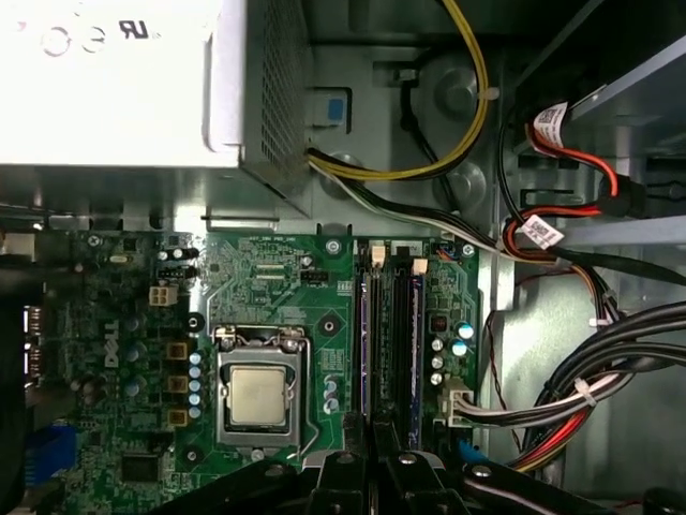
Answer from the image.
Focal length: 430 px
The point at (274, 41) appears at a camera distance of 12.2 cm.
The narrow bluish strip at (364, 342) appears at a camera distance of 22.5 cm.
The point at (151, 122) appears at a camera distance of 9.0 cm.
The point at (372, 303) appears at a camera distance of 22.5 cm.
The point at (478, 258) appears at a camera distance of 22.9 cm.
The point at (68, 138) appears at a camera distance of 9.0 cm.
